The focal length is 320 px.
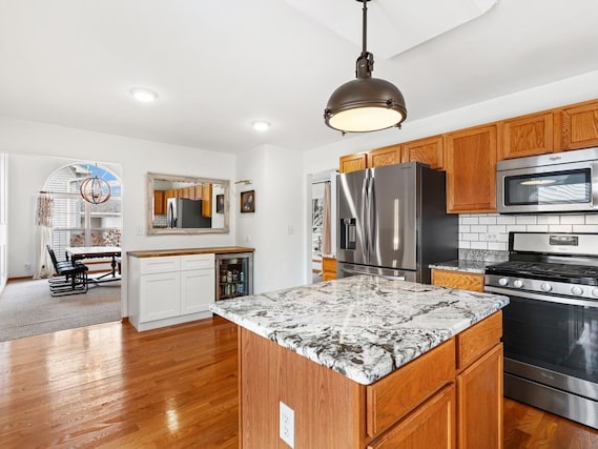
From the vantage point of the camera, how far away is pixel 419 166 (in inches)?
108

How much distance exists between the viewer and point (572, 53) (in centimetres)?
209

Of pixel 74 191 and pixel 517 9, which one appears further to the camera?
pixel 74 191

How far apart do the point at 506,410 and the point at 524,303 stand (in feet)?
2.42

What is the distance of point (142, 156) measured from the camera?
4.33 m

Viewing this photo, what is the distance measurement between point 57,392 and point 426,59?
11.8ft

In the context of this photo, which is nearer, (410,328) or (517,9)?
(410,328)

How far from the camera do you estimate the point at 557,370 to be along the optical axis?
204 cm

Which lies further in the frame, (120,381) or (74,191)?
(74,191)

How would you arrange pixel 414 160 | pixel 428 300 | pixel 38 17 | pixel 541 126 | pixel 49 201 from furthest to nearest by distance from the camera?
pixel 49 201
pixel 414 160
pixel 541 126
pixel 38 17
pixel 428 300

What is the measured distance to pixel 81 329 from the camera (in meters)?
3.87

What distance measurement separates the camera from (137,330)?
381 centimetres

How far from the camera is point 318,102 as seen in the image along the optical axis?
300 centimetres

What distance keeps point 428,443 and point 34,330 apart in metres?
4.51

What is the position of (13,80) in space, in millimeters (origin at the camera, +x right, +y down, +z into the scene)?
(-2234, -1128, 2587)

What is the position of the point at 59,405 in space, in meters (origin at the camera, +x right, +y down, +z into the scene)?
(-1.65, 1.25, 2.27)

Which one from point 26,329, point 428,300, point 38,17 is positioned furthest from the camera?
point 26,329

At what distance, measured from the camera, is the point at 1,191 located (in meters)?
6.35

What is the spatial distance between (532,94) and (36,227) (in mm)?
9161

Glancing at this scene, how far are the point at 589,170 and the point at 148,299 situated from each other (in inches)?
168

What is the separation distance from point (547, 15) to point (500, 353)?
182 centimetres

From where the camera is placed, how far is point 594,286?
1869mm

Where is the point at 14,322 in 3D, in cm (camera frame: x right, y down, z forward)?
(-357, 123, 415)
